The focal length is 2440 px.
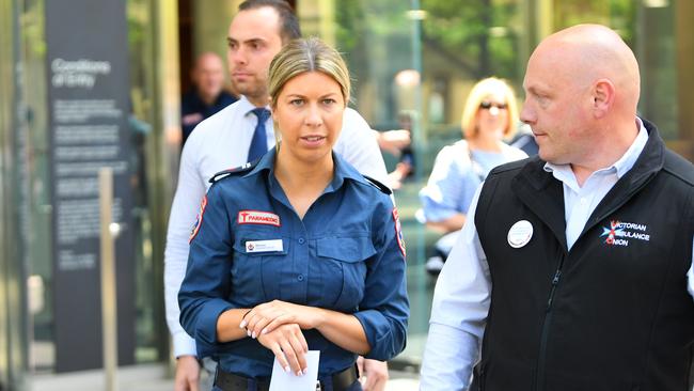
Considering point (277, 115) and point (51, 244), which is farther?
point (51, 244)

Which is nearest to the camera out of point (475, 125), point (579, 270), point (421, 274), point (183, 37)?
point (579, 270)

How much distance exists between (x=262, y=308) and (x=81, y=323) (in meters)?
9.79

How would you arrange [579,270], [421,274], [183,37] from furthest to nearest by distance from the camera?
1. [183,37]
2. [421,274]
3. [579,270]

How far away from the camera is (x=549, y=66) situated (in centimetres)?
557

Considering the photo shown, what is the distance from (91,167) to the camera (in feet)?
50.6

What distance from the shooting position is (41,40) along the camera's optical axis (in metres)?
15.2

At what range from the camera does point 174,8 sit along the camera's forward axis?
16250 mm

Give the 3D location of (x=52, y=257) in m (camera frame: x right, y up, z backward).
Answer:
(-1.85, -0.39, -15.37)

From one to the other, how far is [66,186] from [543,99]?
9.95 m

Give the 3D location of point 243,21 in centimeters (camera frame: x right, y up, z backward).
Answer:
(-33, 55, -770)

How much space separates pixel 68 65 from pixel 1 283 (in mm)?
1430

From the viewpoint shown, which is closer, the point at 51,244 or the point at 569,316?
the point at 569,316

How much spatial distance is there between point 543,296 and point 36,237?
10.2 meters

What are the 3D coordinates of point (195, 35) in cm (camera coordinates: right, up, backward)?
(-150, 158, -2417)

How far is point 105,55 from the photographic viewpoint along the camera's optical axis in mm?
15570

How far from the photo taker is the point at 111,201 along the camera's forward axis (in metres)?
15.6

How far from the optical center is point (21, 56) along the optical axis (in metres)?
15.1

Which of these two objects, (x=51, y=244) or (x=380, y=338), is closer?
(x=380, y=338)

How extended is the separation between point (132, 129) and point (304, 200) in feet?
31.8

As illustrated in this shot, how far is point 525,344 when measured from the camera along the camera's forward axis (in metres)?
5.57

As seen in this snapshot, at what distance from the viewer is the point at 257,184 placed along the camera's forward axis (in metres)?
6.23

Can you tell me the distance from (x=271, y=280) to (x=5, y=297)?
948 centimetres
